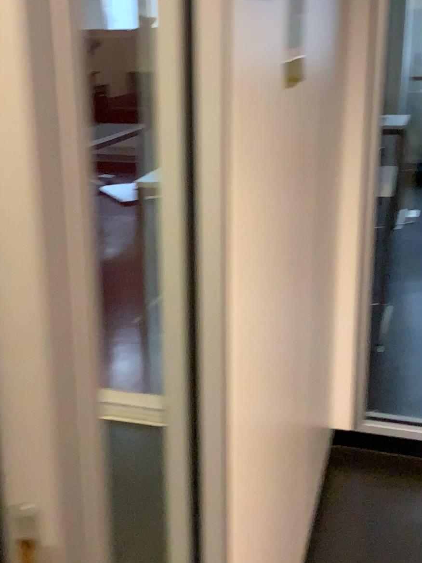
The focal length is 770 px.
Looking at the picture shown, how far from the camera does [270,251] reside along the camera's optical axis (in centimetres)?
148

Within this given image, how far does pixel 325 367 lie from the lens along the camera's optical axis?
2671 millimetres

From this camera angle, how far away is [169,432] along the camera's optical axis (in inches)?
40.3

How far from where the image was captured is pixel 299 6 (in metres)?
1.63

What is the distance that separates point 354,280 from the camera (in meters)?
2.66

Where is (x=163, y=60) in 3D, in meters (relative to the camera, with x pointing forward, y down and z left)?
(0.84, -0.25, 0.05)

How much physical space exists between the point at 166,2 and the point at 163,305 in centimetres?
39

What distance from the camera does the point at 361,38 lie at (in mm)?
2374

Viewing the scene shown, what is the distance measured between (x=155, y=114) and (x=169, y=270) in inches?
8.0

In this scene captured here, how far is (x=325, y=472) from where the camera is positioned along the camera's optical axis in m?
2.69

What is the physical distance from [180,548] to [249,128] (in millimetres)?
621

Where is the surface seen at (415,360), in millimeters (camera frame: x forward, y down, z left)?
(3555, 355, -927)

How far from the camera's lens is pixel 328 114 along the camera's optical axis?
7.90ft

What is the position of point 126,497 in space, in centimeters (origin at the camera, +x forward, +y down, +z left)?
(215, 60, 23)

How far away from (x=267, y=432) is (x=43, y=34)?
48.7 inches

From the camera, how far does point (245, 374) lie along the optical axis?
1.25m

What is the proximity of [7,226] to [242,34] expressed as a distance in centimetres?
56
